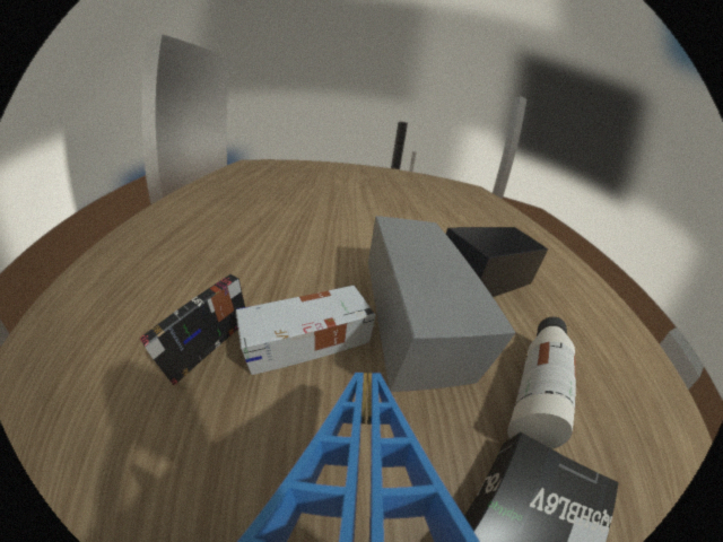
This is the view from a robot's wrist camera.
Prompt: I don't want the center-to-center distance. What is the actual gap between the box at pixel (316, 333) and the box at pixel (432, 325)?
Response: 0.4 in.

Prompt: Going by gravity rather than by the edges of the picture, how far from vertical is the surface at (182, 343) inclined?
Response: 0 degrees.

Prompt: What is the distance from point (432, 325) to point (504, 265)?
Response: 5.7 in.

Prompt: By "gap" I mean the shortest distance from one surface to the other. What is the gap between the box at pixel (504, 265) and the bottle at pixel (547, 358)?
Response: 2.5 in.

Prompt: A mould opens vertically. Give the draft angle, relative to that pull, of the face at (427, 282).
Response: 90 degrees.

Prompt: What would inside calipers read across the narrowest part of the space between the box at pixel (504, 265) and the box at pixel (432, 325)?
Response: 0.4 in.

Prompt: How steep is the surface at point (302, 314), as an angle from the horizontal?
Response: 0 degrees.

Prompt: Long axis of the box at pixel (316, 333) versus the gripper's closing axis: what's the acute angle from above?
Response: 29 degrees.

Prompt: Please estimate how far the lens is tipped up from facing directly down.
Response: 56 degrees.

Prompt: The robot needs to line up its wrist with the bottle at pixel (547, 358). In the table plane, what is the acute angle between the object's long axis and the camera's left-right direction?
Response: 51 degrees.

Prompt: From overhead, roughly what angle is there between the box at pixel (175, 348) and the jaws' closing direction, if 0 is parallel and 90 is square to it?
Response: 67 degrees.

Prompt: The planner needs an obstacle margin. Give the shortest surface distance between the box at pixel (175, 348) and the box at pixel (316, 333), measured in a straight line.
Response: 0.4 in.

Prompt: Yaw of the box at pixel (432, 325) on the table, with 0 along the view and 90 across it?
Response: 9 degrees.

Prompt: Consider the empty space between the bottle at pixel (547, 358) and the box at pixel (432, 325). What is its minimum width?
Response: 1.1 in.

